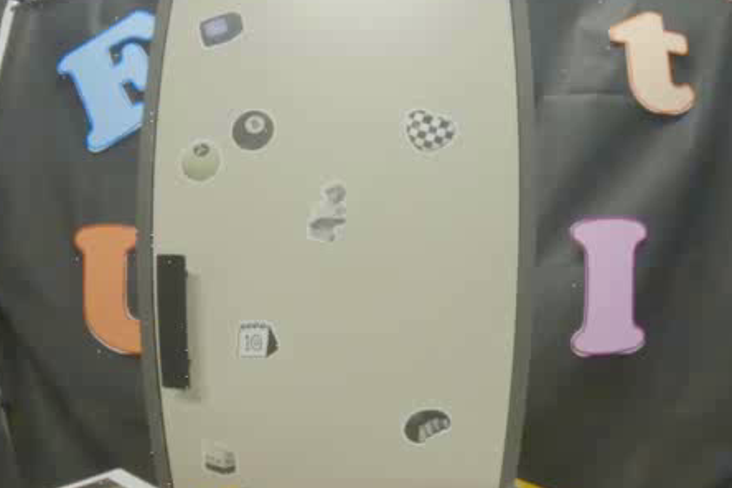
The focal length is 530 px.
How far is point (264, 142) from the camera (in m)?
0.429
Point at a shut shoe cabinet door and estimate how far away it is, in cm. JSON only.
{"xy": [347, 281], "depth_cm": 43.5}
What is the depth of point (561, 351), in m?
1.001
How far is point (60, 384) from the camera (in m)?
1.056
